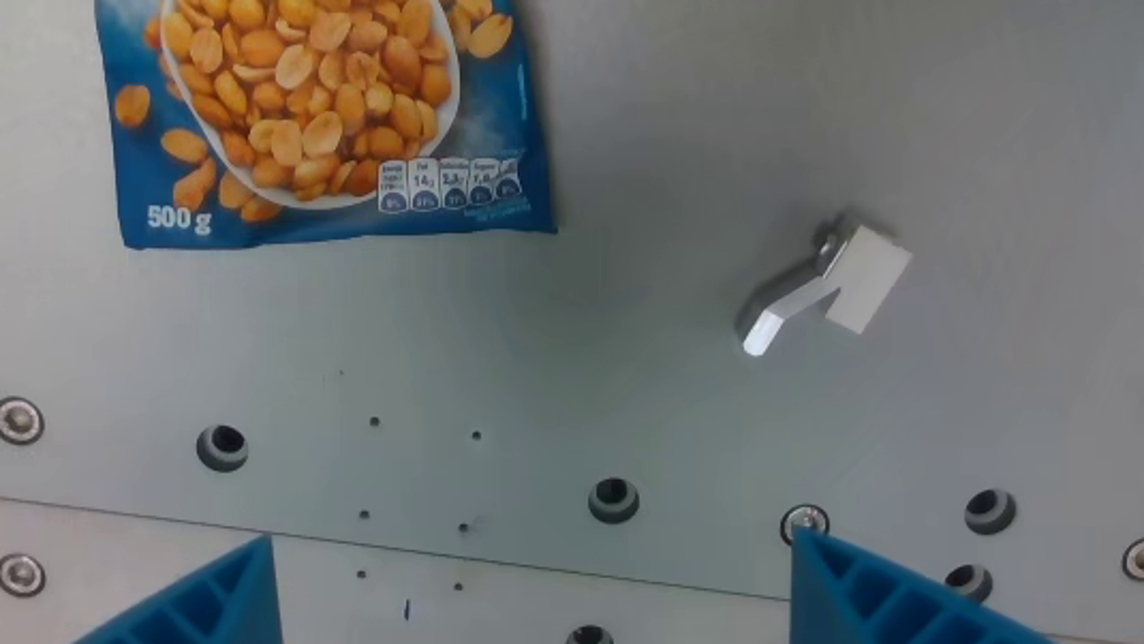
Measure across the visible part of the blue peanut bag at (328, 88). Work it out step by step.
Real span ≈ 12.9 cm
Opposite edges: (111, 99), (529, 78)
Apparent span = √((529 - 111)² + (99 - 78)²) = 419 px
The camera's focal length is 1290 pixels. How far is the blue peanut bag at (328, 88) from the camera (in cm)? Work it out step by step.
Depth = focal length × real span / apparent span = 1290 × 12.9 / 419 = 39.7 cm
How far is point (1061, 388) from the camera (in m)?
0.449
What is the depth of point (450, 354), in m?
0.444
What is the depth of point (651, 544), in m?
0.474
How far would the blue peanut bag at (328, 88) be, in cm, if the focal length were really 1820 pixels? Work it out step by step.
Depth = focal length × real span / apparent span = 1820 × 12.9 / 419 = 56.0 cm
